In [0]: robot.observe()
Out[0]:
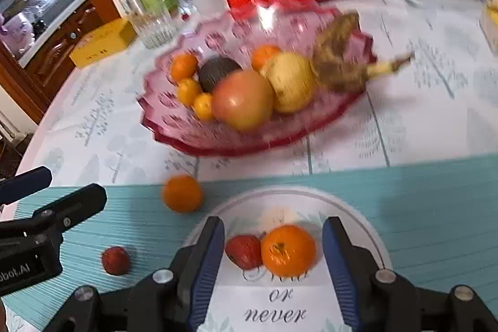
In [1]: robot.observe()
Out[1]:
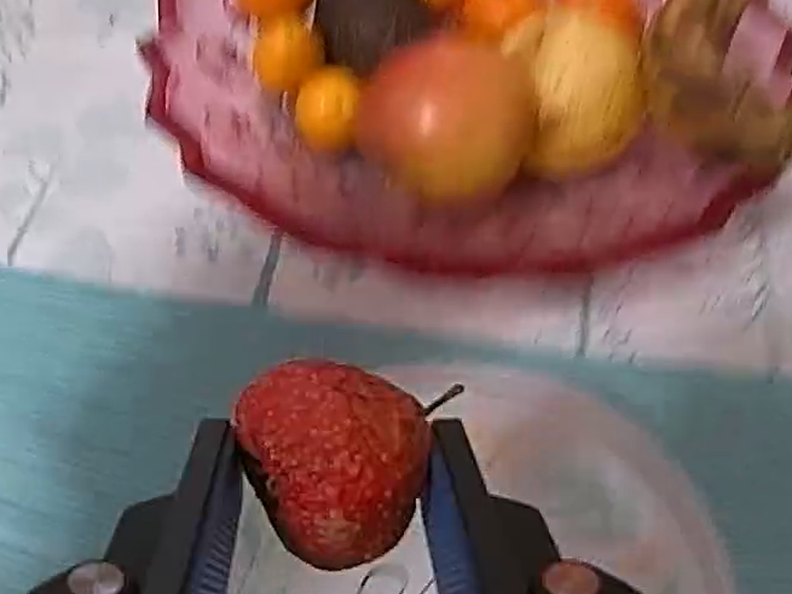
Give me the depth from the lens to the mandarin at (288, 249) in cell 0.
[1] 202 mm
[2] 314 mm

[1]

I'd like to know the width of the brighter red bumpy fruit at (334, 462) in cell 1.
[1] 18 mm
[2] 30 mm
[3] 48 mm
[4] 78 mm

[2]

